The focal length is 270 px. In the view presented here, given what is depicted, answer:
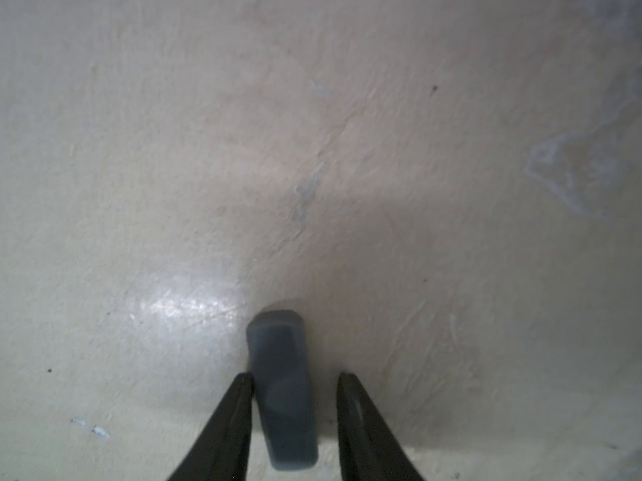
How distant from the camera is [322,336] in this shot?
96 mm

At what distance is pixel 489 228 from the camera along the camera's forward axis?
9.1cm

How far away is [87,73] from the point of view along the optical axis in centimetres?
7.7

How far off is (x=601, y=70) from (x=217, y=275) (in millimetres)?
127

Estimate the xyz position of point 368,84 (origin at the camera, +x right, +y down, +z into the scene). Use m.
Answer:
(0.014, -0.043, 0.081)

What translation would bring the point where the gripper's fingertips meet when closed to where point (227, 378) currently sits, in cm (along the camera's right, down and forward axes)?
(-2.6, -0.2, 0.3)

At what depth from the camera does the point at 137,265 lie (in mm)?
88

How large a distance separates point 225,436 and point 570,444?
0.123m

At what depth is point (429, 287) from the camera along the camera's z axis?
9.4cm

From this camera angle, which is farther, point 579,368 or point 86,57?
point 579,368

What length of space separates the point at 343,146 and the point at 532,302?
0.257 feet

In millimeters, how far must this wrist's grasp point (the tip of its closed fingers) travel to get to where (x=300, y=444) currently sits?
15

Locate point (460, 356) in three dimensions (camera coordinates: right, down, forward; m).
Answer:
(0.048, 0.038, 0.099)

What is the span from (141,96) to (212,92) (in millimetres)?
23

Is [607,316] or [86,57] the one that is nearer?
[86,57]

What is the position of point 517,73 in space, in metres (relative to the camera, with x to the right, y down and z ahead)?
(0.056, -0.045, 0.083)

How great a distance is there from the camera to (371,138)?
8.4cm

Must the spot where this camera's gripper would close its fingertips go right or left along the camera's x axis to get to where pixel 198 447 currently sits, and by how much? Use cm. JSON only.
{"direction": "left", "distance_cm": 2.0}

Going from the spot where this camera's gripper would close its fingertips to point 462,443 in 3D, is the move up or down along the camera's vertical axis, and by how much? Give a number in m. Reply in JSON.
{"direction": "down", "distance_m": 0.020}

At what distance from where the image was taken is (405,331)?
0.317ft

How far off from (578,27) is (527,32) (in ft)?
0.043

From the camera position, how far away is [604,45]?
3.25 inches

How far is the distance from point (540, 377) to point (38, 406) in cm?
18.9

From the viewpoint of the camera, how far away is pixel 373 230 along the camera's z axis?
89 millimetres
